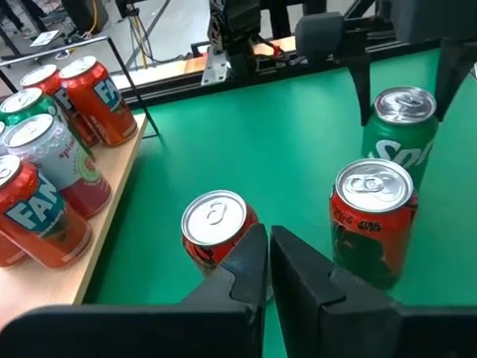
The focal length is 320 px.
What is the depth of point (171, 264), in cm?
38.3
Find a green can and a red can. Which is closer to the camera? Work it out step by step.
Green can: at (401, 127), depth ≈ 27.5 cm
Red can: at (94, 97), depth ≈ 43.9 cm
Compare the depths: 27.5 < 43.9
Closer: green can
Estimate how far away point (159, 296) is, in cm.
35.8
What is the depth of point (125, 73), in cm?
49.5
